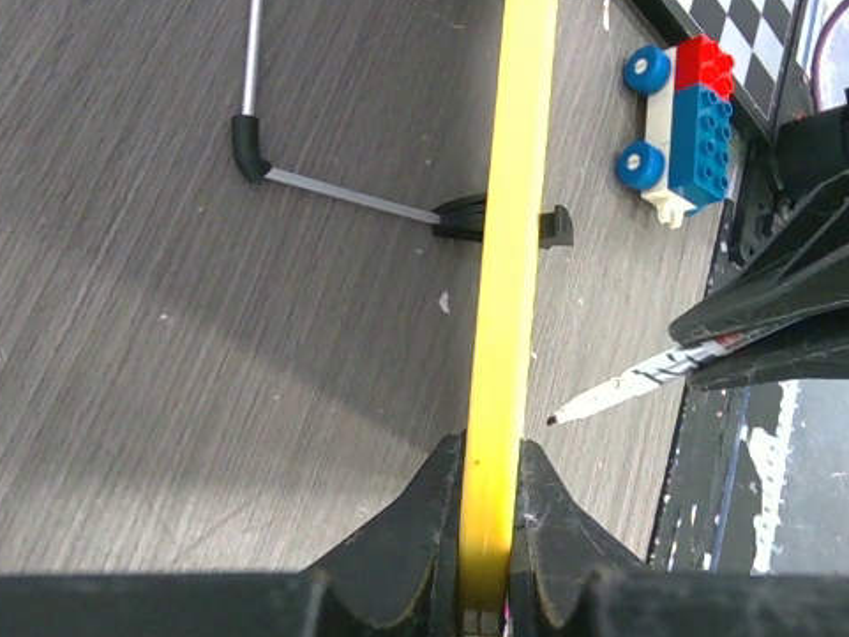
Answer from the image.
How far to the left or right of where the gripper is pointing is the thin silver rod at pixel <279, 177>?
Left 0.085 m
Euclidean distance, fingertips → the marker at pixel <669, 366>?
0.127 m
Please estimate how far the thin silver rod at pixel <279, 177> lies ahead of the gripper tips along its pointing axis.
0.175 m
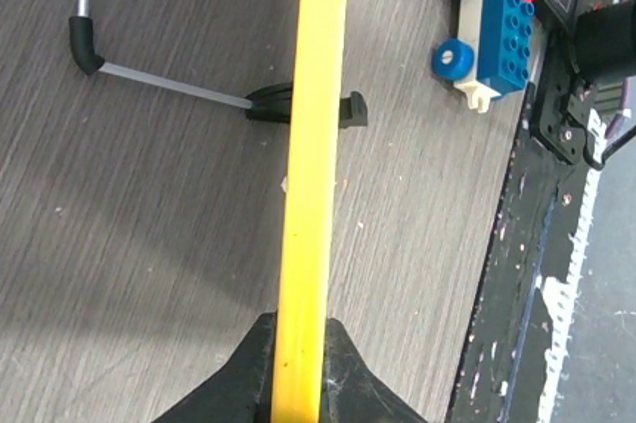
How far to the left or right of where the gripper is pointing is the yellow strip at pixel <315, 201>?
Right 0.004 m
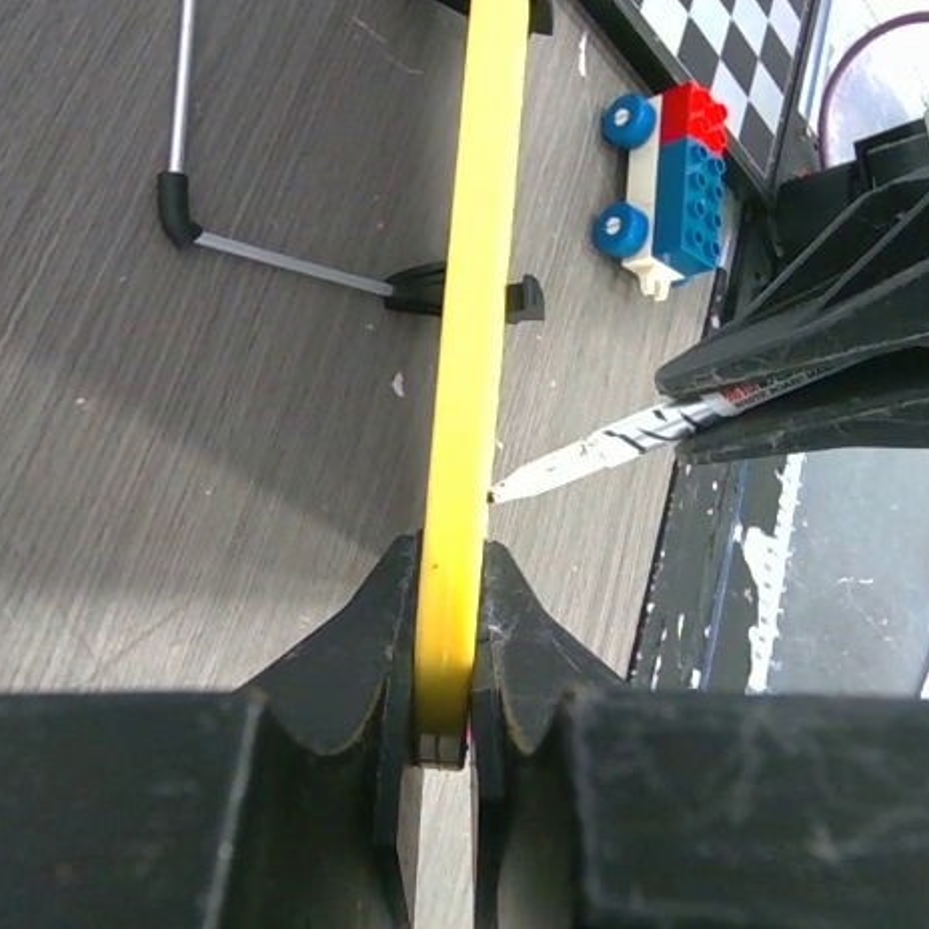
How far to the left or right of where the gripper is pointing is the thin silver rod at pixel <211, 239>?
Left 0.085 m
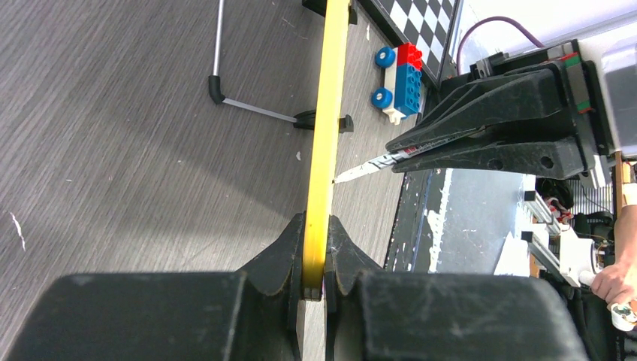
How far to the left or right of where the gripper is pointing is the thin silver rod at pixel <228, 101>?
Left 0.083 m
